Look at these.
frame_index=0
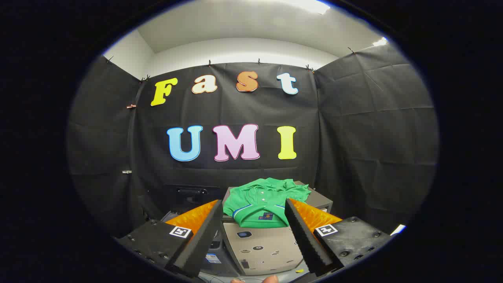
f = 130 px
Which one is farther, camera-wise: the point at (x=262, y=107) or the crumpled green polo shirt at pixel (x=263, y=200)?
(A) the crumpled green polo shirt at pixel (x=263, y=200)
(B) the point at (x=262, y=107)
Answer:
(B) the point at (x=262, y=107)
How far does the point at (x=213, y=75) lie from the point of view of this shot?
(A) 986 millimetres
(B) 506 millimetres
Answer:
(A) 986 millimetres
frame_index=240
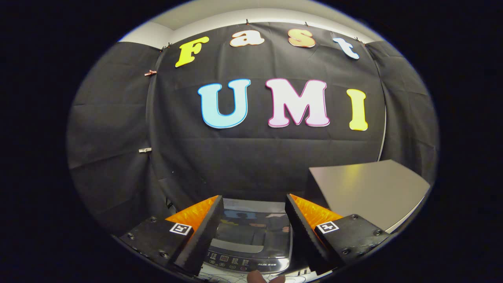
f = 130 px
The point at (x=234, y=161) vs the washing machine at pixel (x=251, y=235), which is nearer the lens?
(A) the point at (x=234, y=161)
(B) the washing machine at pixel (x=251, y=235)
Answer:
(B) the washing machine at pixel (x=251, y=235)
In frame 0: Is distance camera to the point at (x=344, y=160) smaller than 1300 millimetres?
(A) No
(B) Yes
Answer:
(B) Yes
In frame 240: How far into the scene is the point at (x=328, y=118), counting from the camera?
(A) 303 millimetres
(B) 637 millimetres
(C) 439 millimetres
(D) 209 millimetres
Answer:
(B) 637 millimetres
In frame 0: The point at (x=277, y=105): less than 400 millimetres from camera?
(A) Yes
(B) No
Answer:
(B) No
